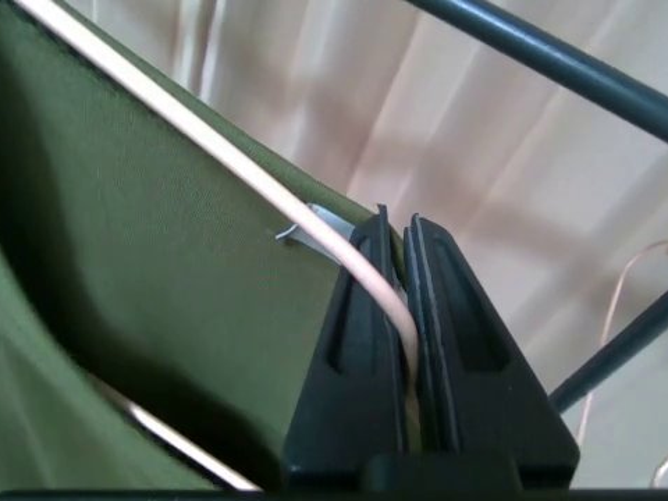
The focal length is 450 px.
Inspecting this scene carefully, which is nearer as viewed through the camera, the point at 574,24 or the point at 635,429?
the point at 574,24

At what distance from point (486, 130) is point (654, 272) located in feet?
1.00

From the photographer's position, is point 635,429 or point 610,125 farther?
point 635,429

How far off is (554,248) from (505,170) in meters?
0.14

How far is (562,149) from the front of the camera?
0.52 meters

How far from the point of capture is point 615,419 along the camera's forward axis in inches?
29.91

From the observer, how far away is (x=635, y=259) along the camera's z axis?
57.3cm

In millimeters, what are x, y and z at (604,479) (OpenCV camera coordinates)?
(539, 457, 861)

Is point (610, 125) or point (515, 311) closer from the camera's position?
point (610, 125)

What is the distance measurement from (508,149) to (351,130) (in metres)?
0.20

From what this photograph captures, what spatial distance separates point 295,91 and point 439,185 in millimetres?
224

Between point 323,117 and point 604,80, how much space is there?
1.374ft

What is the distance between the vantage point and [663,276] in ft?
1.89

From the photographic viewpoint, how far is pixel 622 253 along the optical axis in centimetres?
57.5

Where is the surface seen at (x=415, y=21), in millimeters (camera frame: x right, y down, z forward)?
(90, -254, 495)

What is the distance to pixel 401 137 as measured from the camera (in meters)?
0.58

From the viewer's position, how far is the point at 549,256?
61.0 centimetres

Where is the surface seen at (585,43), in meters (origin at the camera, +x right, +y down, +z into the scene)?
(0.258, -0.213, 0.446)

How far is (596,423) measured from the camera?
0.78 m

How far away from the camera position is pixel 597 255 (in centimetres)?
58.6

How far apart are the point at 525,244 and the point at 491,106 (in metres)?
0.20
